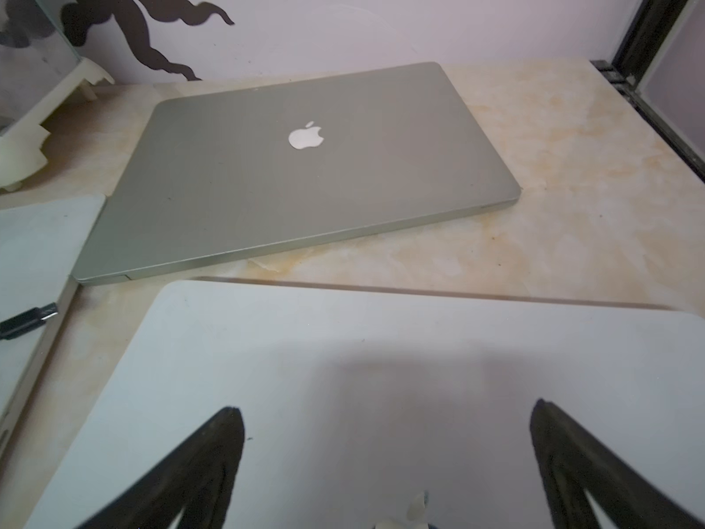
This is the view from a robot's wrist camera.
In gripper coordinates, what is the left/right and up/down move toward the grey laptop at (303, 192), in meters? 0.067 meters left; 0.027 meters up
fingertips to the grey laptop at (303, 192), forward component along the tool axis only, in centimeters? 16.2 centimeters
